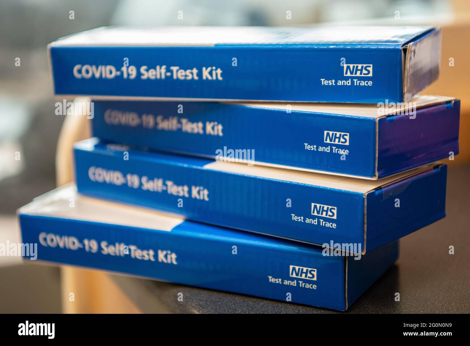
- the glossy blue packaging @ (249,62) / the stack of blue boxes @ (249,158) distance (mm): 52
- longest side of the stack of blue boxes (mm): 240
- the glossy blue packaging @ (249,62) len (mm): 210
